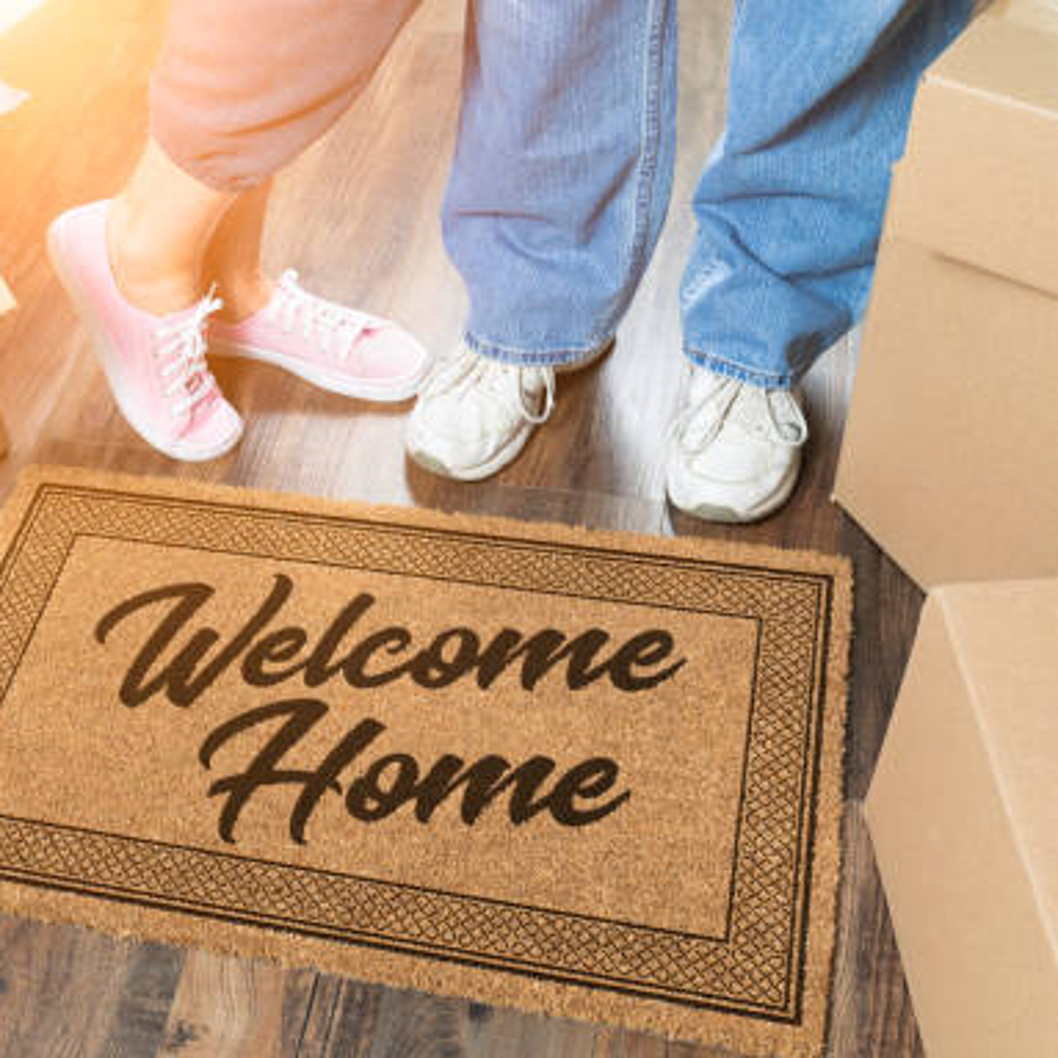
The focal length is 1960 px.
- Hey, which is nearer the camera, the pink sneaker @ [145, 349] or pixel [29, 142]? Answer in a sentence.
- Comparing how far the pink sneaker @ [145, 349] and pixel [29, 142] are from the camera, the nearer is the pink sneaker @ [145, 349].
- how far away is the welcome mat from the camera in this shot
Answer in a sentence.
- Relative to the camera, the welcome mat sits at a depth of 1.42 metres.
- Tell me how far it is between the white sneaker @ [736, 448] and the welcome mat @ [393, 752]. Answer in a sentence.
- From the white sneaker @ [736, 448] to the welcome mat @ [393, 752] it is 0.36 metres.
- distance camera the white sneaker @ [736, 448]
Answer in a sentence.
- The camera sees the white sneaker @ [736, 448] at a depth of 1.50 metres.
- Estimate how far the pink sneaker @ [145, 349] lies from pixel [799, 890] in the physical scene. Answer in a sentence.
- As the crow flies, pixel [799, 890] to the pink sneaker @ [145, 349] is 0.67 metres.
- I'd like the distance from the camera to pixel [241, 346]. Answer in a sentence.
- The camera's distance to pixel [241, 346] comes out to 1.69 metres.
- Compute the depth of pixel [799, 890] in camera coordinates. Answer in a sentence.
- The depth of pixel [799, 890] is 1.32 metres.
